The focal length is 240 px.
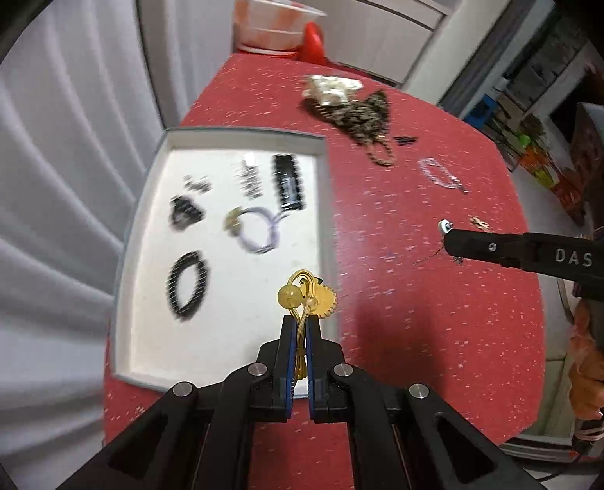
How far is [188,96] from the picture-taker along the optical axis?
0.567 m

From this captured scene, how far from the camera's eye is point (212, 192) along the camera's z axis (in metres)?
0.258

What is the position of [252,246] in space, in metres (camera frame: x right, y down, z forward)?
(-0.050, 0.002, 0.243)

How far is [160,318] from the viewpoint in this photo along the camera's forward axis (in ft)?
0.651

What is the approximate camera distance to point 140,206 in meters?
0.215

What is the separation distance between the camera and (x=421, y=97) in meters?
1.413

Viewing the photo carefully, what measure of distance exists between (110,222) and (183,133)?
27.6 cm

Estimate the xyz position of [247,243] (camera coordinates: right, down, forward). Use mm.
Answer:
(-56, -2, 244)

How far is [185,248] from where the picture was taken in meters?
0.229

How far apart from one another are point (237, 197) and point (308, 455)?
0.957 feet

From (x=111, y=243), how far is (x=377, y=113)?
0.528 meters

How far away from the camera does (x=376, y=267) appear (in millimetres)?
266

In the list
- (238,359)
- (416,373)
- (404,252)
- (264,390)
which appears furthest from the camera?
(404,252)

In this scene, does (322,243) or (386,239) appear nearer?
(322,243)

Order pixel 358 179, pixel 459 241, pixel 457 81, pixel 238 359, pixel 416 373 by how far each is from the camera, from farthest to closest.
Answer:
pixel 457 81, pixel 358 179, pixel 416 373, pixel 238 359, pixel 459 241

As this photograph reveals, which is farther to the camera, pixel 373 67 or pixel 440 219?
pixel 373 67

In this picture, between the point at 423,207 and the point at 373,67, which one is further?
the point at 373,67

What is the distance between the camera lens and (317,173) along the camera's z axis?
29.6 cm

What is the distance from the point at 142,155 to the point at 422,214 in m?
0.577

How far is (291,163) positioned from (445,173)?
11.20 inches

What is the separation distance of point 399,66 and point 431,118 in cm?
143.3

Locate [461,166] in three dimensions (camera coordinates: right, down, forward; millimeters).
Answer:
(324, -166, 392)

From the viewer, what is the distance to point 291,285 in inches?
4.85
